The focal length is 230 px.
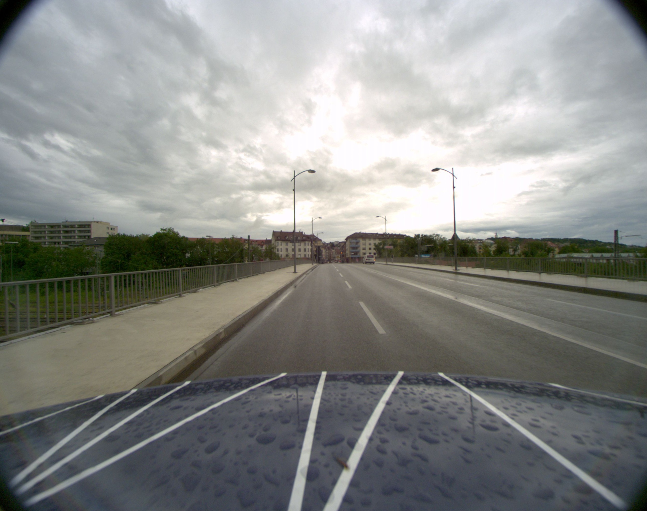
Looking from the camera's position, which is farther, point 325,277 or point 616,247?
point 616,247

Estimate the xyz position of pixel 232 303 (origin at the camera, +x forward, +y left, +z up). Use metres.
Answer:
(7.44, 3.03, -1.47)

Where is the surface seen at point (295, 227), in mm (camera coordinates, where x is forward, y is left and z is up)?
(18967, 2442, 2551)

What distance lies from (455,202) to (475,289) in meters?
11.3

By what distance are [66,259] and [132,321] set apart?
98964 mm

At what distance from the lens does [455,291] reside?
988cm

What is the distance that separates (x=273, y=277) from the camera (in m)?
15.5

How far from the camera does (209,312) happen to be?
6.29 meters

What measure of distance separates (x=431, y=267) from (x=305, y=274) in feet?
43.8

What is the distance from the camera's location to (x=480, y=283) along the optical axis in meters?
12.4

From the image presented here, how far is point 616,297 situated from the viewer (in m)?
7.84

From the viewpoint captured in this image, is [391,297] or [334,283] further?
[334,283]

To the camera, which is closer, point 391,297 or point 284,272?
point 391,297

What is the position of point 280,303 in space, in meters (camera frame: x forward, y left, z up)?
(8.21, 1.58, -1.63)

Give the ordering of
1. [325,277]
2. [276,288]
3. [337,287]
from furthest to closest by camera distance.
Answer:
1. [325,277]
2. [337,287]
3. [276,288]

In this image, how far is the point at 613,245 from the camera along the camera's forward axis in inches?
1832

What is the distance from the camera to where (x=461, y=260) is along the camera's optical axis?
73.7ft

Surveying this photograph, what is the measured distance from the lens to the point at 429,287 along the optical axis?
10.6 metres

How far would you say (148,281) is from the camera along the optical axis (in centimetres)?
651

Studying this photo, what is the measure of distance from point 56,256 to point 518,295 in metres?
110

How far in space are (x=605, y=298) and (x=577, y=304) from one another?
2408 millimetres

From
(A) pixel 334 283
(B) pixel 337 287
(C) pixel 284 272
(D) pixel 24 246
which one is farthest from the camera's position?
(D) pixel 24 246

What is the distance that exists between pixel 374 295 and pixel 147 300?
7589 mm
